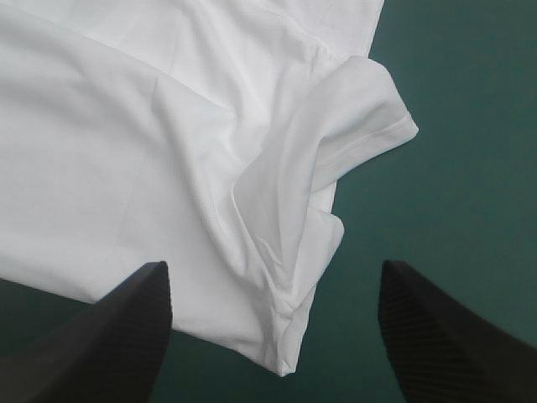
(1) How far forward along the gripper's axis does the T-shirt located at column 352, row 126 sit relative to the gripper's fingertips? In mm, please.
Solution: 192 millimeters
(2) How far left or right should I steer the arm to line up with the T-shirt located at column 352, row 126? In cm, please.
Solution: 6 centimeters right
